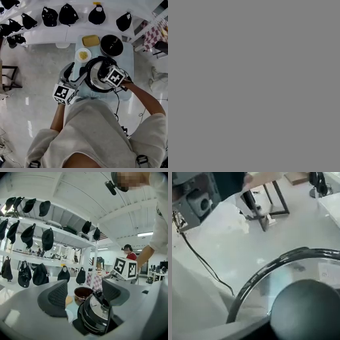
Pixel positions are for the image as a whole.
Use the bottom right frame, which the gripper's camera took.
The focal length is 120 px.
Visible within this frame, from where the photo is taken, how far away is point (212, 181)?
19.2 cm

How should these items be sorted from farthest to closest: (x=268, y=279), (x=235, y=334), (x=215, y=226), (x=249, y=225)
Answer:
(x=215, y=226), (x=249, y=225), (x=268, y=279), (x=235, y=334)

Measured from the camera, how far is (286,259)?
0.515 feet

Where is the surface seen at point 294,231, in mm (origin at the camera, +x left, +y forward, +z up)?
(-473, 1465, 320)

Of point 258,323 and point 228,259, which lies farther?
point 228,259

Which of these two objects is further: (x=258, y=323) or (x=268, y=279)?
(x=268, y=279)

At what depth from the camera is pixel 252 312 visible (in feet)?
0.51

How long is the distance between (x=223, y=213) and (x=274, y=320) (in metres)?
2.82

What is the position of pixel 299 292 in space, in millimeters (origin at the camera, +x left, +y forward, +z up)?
(-34, 92, -30)

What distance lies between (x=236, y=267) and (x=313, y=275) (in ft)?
4.80

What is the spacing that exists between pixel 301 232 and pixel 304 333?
1.46 m

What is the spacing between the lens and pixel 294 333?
0.08 metres

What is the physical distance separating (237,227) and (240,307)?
2.00 m

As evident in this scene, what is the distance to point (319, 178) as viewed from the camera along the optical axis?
993 mm

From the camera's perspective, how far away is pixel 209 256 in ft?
6.45

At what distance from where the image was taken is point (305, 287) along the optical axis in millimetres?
92

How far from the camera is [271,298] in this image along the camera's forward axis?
14.9cm
